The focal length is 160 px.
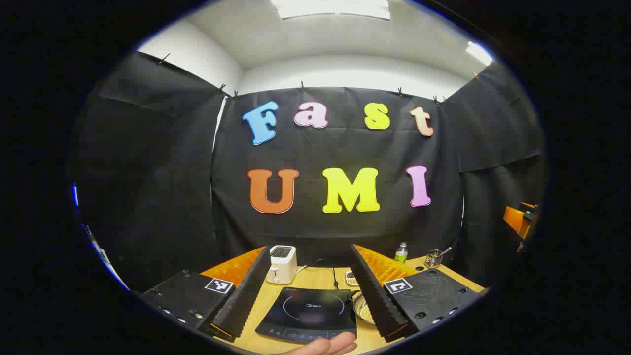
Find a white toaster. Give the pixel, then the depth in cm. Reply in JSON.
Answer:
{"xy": [281, 264], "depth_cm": 54.9}

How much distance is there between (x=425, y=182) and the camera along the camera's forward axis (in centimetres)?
85.8

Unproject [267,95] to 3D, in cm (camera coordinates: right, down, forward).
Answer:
(-34.4, -70.7, 96.8)

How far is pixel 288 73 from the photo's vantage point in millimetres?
1165

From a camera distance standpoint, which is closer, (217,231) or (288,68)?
(217,231)

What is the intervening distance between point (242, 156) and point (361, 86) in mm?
1087

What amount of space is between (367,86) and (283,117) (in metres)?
0.753

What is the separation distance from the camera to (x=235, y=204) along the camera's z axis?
2.989 ft

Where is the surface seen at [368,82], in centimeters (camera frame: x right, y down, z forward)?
(45.3, -93.4, 102.5)

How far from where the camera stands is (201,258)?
2.307 feet

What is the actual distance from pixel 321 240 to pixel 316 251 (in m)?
0.086

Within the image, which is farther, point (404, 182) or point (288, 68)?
point (288, 68)

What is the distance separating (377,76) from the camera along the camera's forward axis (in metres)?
1.031

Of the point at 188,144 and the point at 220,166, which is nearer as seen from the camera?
the point at 188,144

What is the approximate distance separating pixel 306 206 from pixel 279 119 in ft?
2.148

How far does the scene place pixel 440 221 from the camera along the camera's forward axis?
807 millimetres

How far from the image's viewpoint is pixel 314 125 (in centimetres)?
94.5

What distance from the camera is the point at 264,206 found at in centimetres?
90.9
